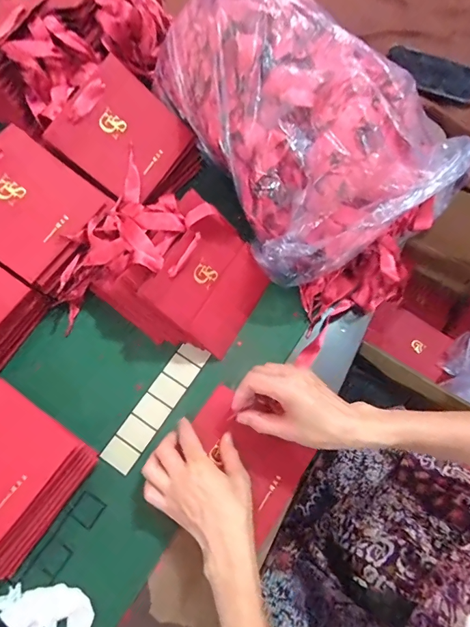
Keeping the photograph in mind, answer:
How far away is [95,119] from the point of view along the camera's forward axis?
19.56 inches

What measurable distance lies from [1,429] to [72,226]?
24.3cm

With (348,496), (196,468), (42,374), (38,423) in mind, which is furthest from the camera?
(348,496)

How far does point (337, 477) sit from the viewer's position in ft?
1.798

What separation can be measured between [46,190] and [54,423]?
27.7 cm

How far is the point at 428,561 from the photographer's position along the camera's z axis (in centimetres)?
38.6

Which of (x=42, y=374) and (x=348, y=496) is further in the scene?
(x=348, y=496)

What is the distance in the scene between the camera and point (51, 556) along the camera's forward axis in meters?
0.399

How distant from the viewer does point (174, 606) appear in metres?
0.396

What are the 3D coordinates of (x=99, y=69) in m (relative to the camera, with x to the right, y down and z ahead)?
(-0.173, -0.311, 0.503)

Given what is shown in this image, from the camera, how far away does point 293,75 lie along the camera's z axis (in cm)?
43.6

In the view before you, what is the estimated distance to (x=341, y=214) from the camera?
1.520 feet

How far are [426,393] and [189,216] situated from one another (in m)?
0.449

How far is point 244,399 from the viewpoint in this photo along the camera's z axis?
0.411 m

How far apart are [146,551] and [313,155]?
47.3 cm

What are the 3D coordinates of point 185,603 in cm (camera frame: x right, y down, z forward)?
(-5.3, 31.1, 39.9)

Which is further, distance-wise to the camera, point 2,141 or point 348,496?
point 348,496

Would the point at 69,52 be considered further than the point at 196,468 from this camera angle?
Yes

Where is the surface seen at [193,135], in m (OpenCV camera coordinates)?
(-0.058, -0.246, 0.547)

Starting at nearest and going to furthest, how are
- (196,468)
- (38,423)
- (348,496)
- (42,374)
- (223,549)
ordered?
(223,549) → (196,468) → (38,423) → (42,374) → (348,496)

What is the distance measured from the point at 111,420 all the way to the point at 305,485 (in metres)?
0.322

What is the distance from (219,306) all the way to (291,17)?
343mm

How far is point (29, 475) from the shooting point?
1.282 ft
